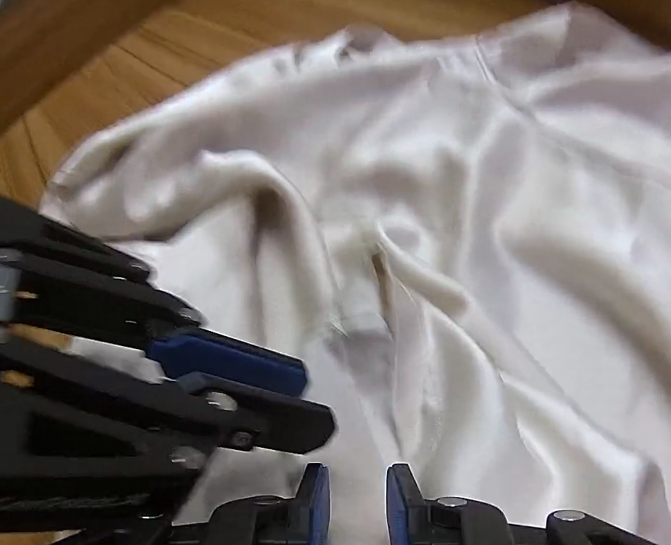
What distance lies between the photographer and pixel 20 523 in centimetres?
7.8

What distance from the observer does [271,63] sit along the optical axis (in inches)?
15.62

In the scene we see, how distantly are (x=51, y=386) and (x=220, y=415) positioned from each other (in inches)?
1.57

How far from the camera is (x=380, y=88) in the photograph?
328mm

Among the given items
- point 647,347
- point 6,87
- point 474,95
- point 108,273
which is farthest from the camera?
point 6,87

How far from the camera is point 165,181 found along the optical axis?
34.6 cm

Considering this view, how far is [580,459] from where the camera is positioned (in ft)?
0.533

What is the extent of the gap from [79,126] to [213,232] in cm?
29.9

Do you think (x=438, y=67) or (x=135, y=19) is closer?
(x=438, y=67)

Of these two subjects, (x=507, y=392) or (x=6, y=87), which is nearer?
(x=507, y=392)

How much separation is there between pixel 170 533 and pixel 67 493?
0.021 m

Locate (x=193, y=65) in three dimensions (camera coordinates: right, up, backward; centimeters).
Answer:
(-13.6, 20.3, -48.8)

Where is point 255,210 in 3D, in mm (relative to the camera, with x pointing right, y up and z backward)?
(-45, 36, -306)

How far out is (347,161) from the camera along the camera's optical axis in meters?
0.301

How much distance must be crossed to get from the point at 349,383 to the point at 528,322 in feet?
0.276

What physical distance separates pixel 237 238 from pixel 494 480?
0.614 feet

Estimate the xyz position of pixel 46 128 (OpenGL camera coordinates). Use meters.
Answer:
(-0.313, 0.167, -0.522)

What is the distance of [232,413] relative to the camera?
4.87 inches

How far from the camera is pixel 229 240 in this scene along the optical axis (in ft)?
0.953

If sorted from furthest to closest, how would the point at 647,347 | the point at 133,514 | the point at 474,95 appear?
the point at 474,95, the point at 647,347, the point at 133,514

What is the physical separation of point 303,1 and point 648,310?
0.453m

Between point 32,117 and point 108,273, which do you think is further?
point 32,117

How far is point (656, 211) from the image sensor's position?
228 mm
